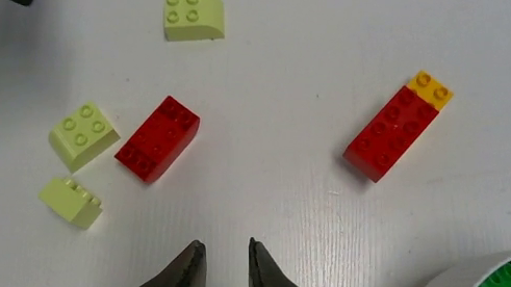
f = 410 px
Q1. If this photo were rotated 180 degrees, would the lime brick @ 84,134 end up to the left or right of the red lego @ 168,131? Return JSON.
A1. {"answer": "right"}

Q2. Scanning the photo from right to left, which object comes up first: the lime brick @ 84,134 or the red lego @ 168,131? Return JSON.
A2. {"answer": "the red lego"}

